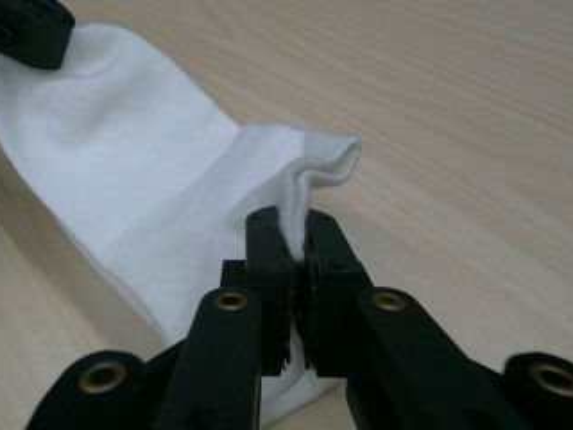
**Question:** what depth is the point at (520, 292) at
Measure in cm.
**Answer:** About 17.4 cm.

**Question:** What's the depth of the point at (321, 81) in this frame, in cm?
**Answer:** Its depth is about 24.3 cm.

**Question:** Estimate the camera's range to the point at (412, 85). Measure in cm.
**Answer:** Somewhere near 24.2 cm.

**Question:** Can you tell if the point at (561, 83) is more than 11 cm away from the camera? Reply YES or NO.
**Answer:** YES

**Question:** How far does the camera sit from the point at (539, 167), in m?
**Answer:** That's 0.209 m.

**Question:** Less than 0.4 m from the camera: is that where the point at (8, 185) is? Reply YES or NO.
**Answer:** YES

